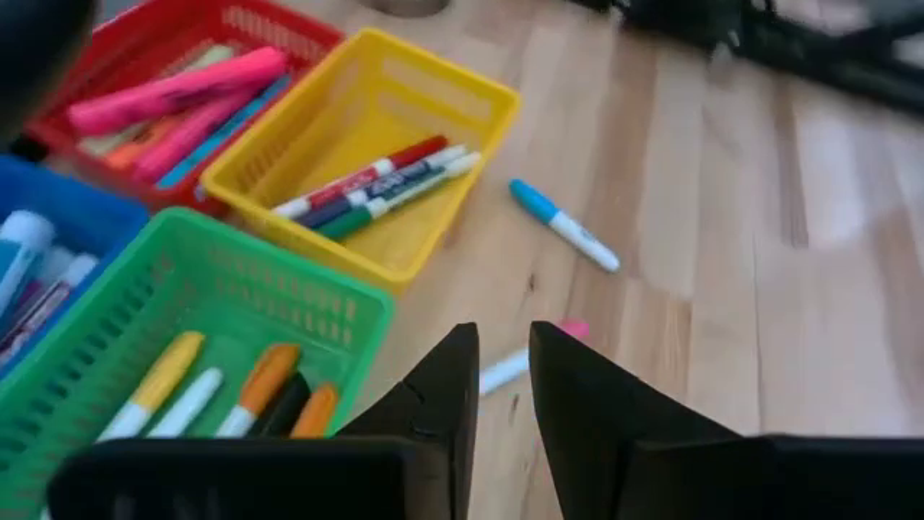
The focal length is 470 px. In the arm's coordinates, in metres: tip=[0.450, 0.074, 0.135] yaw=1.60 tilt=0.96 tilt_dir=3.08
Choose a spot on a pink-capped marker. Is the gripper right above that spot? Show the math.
Pink-capped marker: at (501, 373)
Spot straight below the gripper: (453, 468)
Gap right in the picture ≈ 0.025 m
Gap up in the picture ≈ 0.048 m
Picture right, in the arm's axes = (cos(yaw), sin(yaw)) = (cos(1.60), sin(1.60)) = (-0.029, 1.000)
Picture up, in the arm's axes = (-sin(yaw), cos(yaw)) = (-1.000, -0.029)
Move = gap right × picture right + gap up × picture up = 0.025 × (-0.029, 1.000) + 0.048 × (-1.000, -0.029) = (-0.049, 0.024) m
Goal = tip + move = (0.450, 0.074) + (-0.049, 0.024) = (0.401, 0.098) m
Distance to move = √((-0.049)² + 0.024²) = 0.055 m
Lined up (within 0.02 m)? 0.055 ≥ 0.02, so no
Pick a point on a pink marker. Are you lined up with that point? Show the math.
Pink marker: at (104, 114)
Spot straight below the gripper: (453, 468)
Gap right in the picture ≈ -0.201 m
Gap up in the picture ≈ 0.168 m
Picture right, in the arm's axes = (cos(yaw), sin(yaw)) = (cos(1.60), sin(1.60)) = (-0.029, 1.000)
Picture up, in the arm's axes = (-sin(yaw), cos(yaw)) = (-1.000, -0.029)
Move = gap right × picture right + gap up × picture up = -0.201 × (-0.029, 1.000) + 0.168 × (-1.000, -0.029) = (-0.162, -0.206) m
Goal = tip + move = (0.450, 0.074) + (-0.162, -0.206) = (0.288, -0.132) m
Distance to move = √((-0.162)² + (-0.206)²) = 0.262 m
Lined up (within 0.02 m)? 0.262 ≥ 0.02, so no
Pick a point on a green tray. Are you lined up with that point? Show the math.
Green tray: at (199, 279)
Spot straight below the gripper: (453, 468)
Gap right in the picture ≈ -0.130 m
Gap up in the picture ≈ 0.079 m
Picture right, in the arm's axes = (cos(yaw), sin(yaw)) = (cos(1.60), sin(1.60)) = (-0.029, 1.000)
Picture up, in the arm's axes = (-sin(yaw), cos(yaw)) = (-1.000, -0.029)
Move = gap right × picture right + gap up × picture up = -0.130 × (-0.029, 1.000) + 0.079 × (-1.000, -0.029) = (-0.075, -0.132) m
Goal = tip + move = (0.450, 0.074) + (-0.075, -0.132) = (0.375, -0.058) m
Distance to move = √((-0.075)² + (-0.132)²) = 0.152 m
Lined up (within 0.02 m)? 0.152 ≥ 0.02, so no
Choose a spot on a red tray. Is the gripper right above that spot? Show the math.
Red tray: at (155, 38)
Spot straight below the gripper: (453, 468)
Gap right in the picture ≈ -0.196 m
Gap up in the picture ≈ 0.237 m
Picture right, in the arm's axes = (cos(yaw), sin(yaw)) = (cos(1.60), sin(1.60)) = (-0.029, 1.000)
Picture up, in the arm's axes = (-sin(yaw), cos(yaw)) = (-1.000, -0.029)
Move = gap right × picture right + gap up × picture up = -0.196 × (-0.029, 1.000) + 0.237 × (-1.000, -0.029) = (-0.231, -0.203) m
Goal = tip + move = (0.450, 0.074) + (-0.231, -0.203) = (0.219, -0.129) m
Distance to move = √((-0.231)² + (-0.203)²) = 0.308 m
Lined up (within 0.02 m)? 0.308 ≥ 0.02, so no
